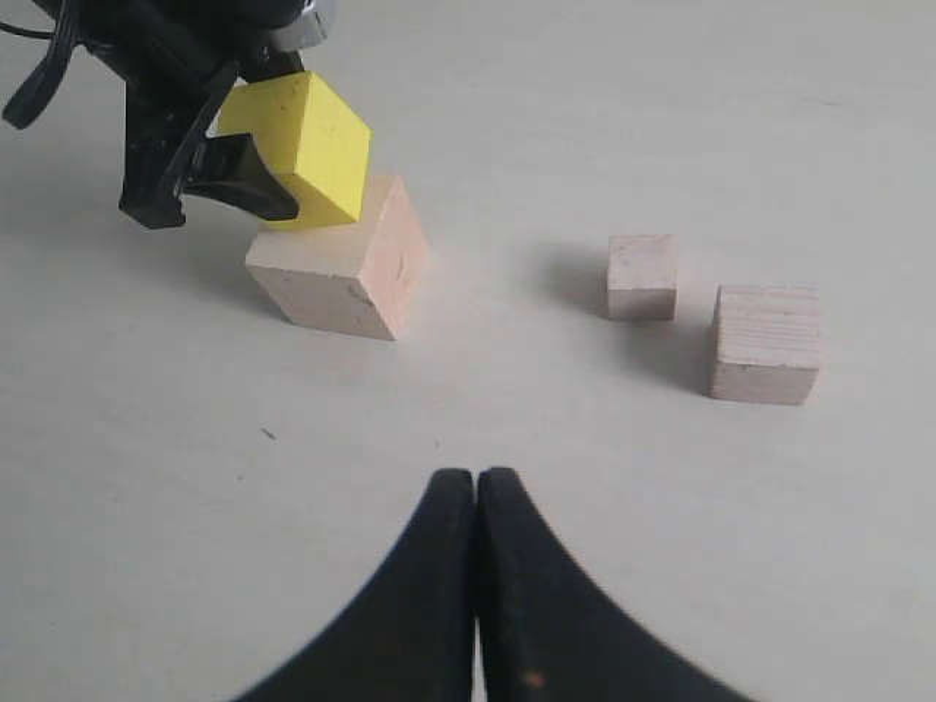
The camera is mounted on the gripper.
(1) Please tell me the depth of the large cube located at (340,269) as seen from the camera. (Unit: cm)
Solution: 42.8 cm.
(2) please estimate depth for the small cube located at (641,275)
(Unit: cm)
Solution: 43.3 cm.
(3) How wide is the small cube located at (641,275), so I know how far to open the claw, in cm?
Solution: 4.0 cm.
